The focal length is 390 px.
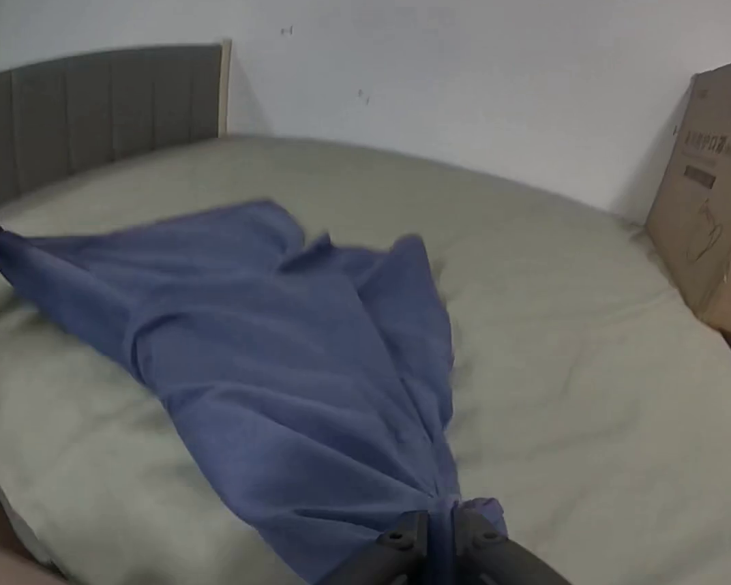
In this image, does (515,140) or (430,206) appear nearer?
(430,206)

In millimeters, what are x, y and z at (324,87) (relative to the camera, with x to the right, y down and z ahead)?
(-161, -694, 1218)

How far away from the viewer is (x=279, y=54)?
123.3 centimetres

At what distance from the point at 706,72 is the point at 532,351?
3.198ft

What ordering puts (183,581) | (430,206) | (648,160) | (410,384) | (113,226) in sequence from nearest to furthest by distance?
(183,581) → (410,384) → (113,226) → (430,206) → (648,160)

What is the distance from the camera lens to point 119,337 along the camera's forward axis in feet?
0.895

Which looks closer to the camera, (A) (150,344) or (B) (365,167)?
(A) (150,344)

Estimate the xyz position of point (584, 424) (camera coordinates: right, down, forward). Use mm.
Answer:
(168, 100, 254)

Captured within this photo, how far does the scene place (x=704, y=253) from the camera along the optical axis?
0.495 metres

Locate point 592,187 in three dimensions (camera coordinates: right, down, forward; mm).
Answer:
(637, -331, 975)

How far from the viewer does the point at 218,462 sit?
179 mm

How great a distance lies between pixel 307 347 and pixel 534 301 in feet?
0.930

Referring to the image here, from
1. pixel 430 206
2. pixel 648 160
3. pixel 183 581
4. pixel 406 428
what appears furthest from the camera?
pixel 648 160

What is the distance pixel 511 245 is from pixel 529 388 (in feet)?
1.070

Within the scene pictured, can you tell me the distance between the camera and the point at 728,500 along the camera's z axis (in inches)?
7.02

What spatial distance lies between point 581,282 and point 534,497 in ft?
1.231

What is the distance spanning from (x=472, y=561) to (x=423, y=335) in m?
0.226

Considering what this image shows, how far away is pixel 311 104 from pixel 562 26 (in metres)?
0.826

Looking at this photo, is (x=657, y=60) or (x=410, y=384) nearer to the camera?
(x=410, y=384)

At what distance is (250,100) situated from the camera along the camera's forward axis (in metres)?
1.352

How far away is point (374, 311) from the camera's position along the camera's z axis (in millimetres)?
321

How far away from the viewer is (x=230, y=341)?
0.847 feet

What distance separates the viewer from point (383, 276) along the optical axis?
364 mm
